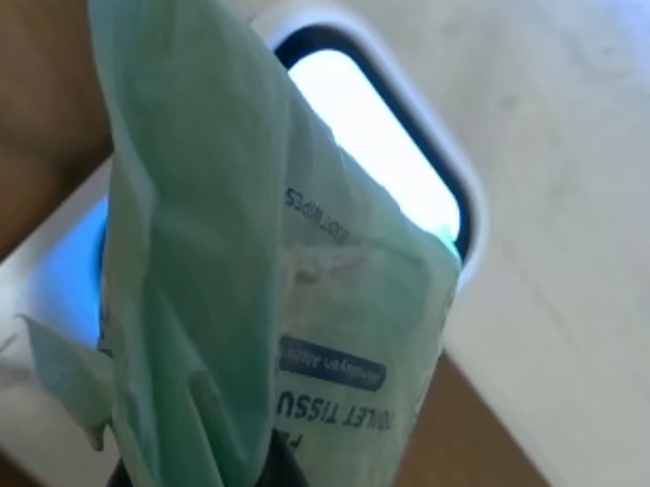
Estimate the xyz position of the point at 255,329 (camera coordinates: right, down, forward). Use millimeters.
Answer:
(-9, 10, 83)

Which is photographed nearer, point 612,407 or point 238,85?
point 238,85

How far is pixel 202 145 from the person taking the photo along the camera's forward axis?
8.3 centimetres

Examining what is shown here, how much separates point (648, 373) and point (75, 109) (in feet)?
0.71

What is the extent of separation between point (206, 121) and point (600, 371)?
9.12 inches

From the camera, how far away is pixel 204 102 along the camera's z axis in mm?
84

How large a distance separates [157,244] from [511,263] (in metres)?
0.20

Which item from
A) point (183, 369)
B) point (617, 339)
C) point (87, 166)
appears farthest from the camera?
point (617, 339)

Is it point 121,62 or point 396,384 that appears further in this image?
point 396,384

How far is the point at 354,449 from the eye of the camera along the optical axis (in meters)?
0.12

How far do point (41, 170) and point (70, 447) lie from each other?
0.266 ft

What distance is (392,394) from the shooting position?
125 millimetres

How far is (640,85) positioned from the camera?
0.20 metres

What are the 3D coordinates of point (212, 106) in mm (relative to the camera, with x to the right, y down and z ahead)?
(-14, -17, 85)

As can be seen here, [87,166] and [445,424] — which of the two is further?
[445,424]

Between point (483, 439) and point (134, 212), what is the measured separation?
273 millimetres

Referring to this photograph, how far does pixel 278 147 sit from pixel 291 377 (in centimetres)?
3.5

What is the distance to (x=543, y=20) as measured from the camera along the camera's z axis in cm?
19.3

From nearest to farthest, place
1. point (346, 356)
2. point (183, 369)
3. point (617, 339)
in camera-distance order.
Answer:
point (183, 369)
point (346, 356)
point (617, 339)

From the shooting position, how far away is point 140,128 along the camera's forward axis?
0.08m

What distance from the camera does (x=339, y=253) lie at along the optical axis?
0.371 feet

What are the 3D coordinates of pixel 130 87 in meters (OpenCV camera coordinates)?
(-0.023, -0.019, 0.080)

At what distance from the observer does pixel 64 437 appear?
0.594ft
